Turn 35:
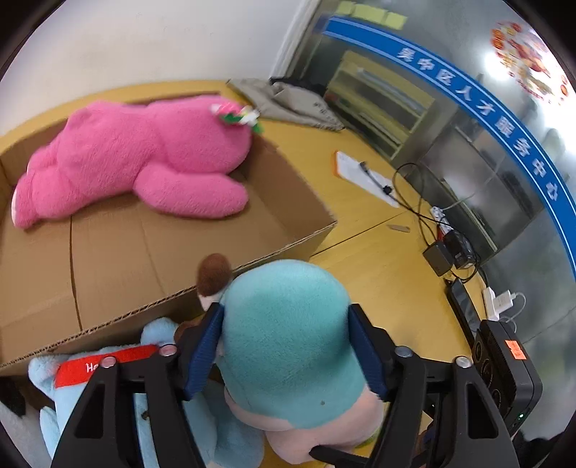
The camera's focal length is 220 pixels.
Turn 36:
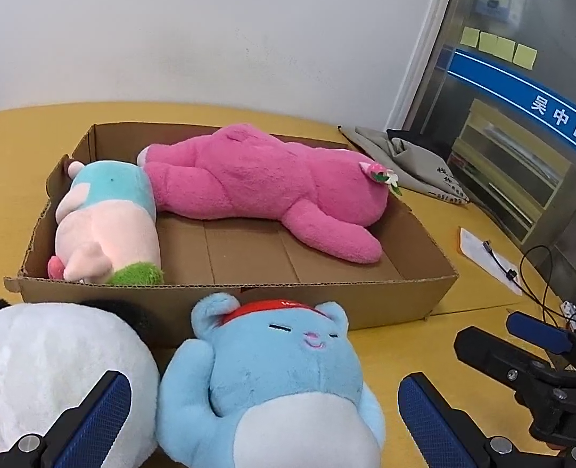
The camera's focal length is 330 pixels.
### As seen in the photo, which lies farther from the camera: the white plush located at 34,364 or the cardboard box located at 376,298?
cardboard box

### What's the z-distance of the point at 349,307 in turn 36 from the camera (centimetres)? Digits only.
30.9

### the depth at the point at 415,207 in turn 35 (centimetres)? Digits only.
53.7

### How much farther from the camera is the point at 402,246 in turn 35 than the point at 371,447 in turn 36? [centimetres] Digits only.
22.8

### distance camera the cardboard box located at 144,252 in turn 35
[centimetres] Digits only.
20.2

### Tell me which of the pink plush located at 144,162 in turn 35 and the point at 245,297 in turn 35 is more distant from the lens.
pink plush located at 144,162 in turn 35

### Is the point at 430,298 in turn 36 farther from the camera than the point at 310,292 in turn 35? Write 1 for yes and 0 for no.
1

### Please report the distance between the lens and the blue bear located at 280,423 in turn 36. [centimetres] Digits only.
15.3

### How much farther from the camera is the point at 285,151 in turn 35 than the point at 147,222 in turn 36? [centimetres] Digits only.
16.8

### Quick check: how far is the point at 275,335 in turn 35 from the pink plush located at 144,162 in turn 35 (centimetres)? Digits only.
22.5

